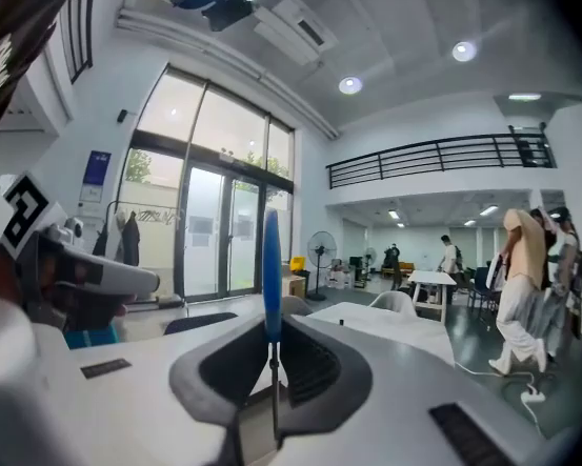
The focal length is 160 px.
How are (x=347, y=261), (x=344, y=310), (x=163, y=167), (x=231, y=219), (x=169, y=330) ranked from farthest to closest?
(x=347, y=261) → (x=231, y=219) → (x=163, y=167) → (x=344, y=310) → (x=169, y=330)

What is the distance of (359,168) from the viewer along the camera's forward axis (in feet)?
12.46

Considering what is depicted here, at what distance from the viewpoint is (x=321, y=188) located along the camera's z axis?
419.8 centimetres

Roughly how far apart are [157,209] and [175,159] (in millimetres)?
875

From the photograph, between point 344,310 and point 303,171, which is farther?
point 303,171

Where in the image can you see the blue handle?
(272, 272)

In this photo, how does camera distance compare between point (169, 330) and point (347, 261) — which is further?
point (347, 261)

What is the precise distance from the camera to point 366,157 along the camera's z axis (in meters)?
3.61

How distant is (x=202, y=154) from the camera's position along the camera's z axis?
7.272ft

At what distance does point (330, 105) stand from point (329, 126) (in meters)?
0.90

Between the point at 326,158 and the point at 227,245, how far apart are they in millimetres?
3751

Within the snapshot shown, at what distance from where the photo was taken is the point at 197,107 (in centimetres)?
214.0

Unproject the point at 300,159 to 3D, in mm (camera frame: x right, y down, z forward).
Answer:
(248, -1807, 3723)

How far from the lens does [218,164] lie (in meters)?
2.41

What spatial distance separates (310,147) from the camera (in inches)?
157.60

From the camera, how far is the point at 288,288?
2.54 meters

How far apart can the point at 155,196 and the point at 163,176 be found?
0.33 m

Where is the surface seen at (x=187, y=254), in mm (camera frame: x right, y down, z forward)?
(-1559, 314, 2110)
